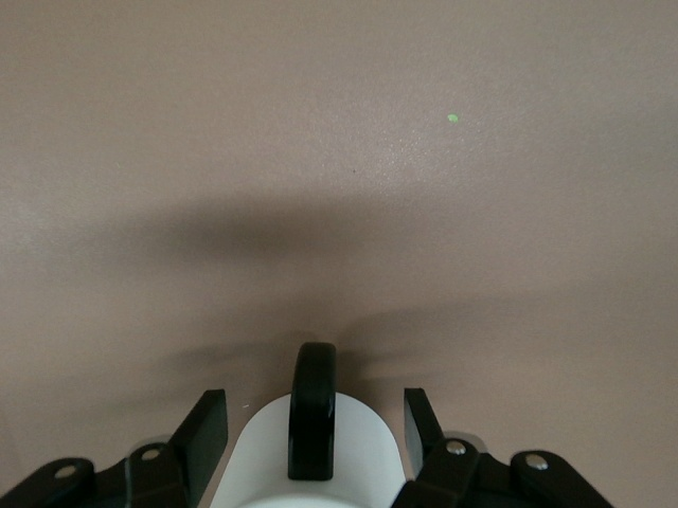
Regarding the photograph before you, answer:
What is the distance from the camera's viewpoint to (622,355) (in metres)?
0.213

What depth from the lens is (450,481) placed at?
3.75 inches

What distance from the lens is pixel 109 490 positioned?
10.3cm

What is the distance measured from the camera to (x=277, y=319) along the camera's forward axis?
21.0 cm

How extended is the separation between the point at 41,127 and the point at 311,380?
0.176m

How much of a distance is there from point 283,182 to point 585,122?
0.485 feet

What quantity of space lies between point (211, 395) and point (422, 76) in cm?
16.5

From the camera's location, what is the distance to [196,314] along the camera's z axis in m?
0.209

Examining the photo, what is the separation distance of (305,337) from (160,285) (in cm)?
7.8

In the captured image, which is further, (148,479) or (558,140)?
(558,140)

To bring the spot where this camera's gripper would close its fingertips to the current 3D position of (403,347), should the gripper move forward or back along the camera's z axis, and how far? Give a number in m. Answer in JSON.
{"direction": "forward", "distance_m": 0.048}

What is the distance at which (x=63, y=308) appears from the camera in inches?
8.21

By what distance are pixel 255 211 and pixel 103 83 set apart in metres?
0.093

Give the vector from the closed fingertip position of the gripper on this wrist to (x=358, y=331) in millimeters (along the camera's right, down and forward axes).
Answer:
(19, -21, 47)

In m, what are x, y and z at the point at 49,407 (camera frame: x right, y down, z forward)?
(-0.157, 0.082, 0.217)

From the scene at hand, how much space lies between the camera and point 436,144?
0.643 ft

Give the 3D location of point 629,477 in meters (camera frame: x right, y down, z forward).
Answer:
(0.159, 0.123, 0.225)

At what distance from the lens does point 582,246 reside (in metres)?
0.204

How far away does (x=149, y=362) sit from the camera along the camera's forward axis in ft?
0.700

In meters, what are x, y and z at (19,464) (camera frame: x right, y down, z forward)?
(-0.176, 0.114, 0.222)

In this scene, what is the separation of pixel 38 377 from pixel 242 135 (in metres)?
0.167

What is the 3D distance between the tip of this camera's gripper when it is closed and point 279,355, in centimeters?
5.4

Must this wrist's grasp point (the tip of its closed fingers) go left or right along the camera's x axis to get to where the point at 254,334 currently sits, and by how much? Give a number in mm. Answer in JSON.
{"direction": "left", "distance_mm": 34}

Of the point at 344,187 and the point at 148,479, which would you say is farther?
the point at 344,187

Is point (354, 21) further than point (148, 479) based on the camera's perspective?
Yes
